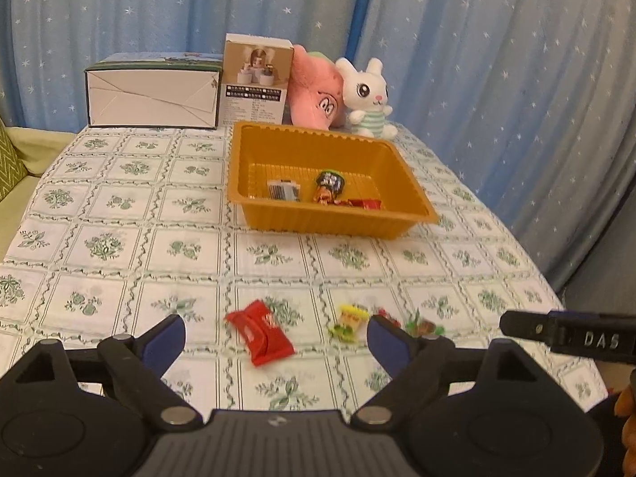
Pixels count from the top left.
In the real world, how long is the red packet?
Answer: Around 5.6 centimetres
